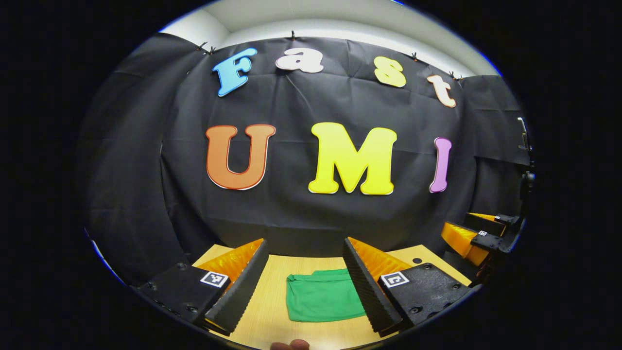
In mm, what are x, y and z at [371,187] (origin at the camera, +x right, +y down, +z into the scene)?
(233, 44, 556)

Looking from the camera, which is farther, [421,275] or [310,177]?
[310,177]

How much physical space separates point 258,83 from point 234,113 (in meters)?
0.180

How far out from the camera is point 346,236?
0.579 metres

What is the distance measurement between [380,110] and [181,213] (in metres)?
1.031

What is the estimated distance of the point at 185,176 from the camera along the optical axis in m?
0.507

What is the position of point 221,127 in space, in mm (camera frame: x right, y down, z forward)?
(-358, -233, 531)

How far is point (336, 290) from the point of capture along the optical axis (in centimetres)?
37.7

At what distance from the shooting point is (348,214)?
1.849 feet

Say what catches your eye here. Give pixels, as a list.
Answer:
- wooden table (272, 311)

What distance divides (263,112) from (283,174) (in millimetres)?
288

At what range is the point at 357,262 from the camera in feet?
0.301

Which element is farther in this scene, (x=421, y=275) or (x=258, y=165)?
(x=258, y=165)

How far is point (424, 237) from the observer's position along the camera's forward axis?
1.959ft

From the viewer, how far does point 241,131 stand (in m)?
0.541

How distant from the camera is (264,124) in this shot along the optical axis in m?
0.544

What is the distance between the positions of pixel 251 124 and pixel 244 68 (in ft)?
1.164
